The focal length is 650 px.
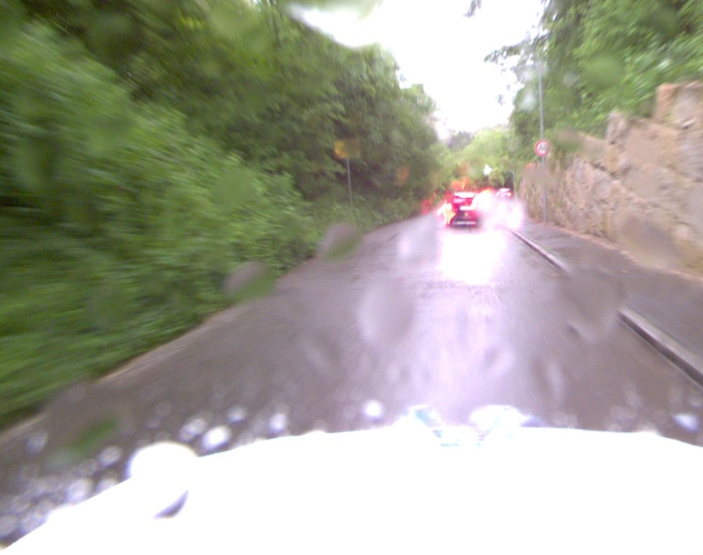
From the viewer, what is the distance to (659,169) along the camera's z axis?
413 inches

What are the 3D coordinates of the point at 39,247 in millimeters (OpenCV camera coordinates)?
(-2741, -325, 6405)

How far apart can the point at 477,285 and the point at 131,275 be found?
493 centimetres

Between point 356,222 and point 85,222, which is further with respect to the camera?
point 356,222

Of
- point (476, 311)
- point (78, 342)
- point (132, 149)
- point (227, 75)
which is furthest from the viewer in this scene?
point (227, 75)

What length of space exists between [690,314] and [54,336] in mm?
5738

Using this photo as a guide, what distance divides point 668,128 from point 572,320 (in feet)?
15.8

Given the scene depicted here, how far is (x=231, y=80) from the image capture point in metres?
17.3

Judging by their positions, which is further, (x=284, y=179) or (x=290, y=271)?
(x=284, y=179)

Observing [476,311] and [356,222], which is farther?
[356,222]

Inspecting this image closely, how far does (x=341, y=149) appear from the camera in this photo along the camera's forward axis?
23126mm

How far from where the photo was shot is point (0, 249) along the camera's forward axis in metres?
7.01

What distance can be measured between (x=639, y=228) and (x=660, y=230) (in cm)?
152

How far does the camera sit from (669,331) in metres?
5.75

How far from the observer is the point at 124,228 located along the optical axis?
8.18 m

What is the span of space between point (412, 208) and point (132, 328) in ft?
101

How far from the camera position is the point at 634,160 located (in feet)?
39.2

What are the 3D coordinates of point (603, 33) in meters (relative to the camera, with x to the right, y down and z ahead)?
(7.81, -7.41, 18.44)

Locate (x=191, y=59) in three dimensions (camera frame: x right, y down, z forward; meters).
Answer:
(-4.63, -6.44, 19.55)

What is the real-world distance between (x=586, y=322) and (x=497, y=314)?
1041mm

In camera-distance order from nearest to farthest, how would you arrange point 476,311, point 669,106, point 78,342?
1. point 78,342
2. point 476,311
3. point 669,106

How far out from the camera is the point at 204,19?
6097mm

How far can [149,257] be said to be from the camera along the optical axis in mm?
7907
